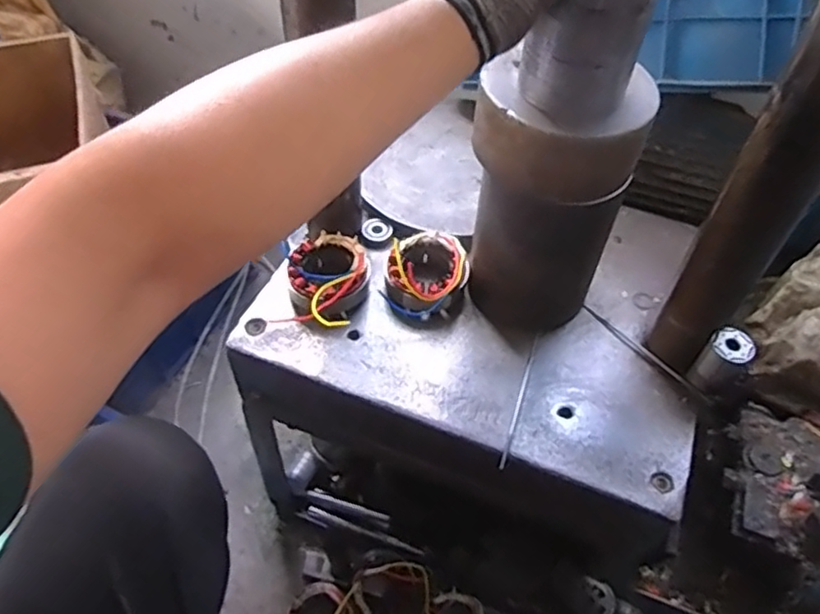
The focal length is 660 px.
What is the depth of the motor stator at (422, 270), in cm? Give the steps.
Opposite edges: (424, 230), (424, 321)
Actual size ≈ 9.8 cm
Apparent size = 321 − 230 = 91 px
Depth = focal length × actual size / apparent size = 660 × 9.8 / 91 = 71.1 cm
